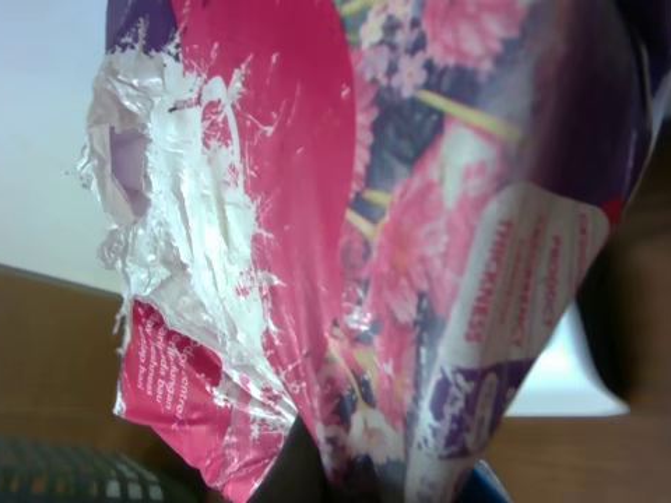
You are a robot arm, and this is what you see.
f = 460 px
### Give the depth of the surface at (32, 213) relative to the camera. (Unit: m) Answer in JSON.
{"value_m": 0.484}

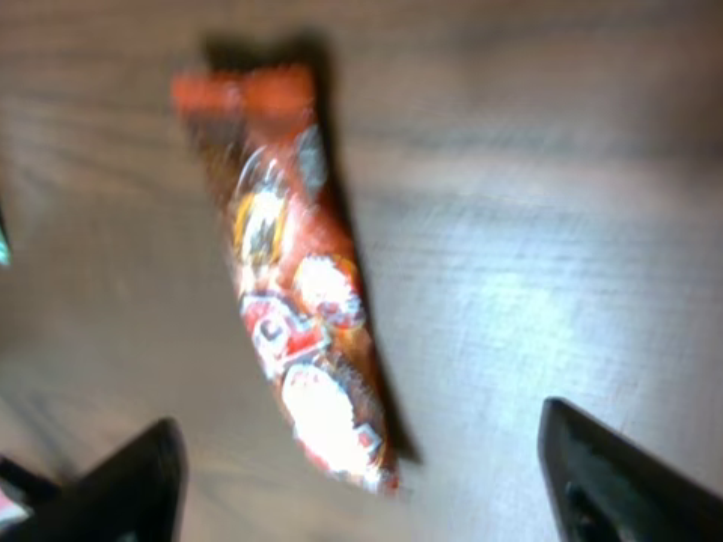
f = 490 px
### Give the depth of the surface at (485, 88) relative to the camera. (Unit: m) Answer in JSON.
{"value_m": 0.122}

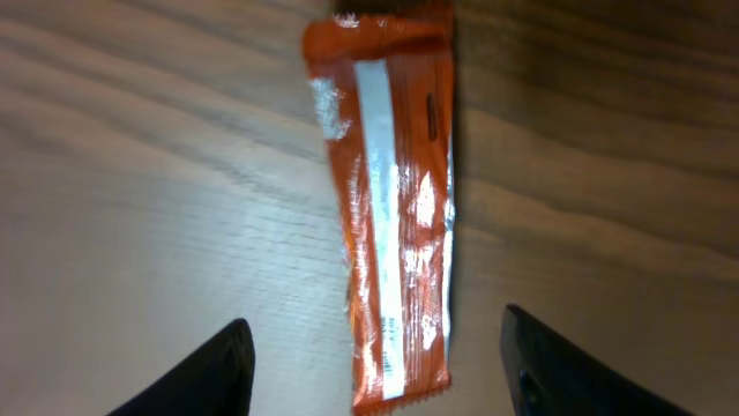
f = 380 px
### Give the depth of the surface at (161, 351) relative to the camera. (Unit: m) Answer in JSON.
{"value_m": 0.199}

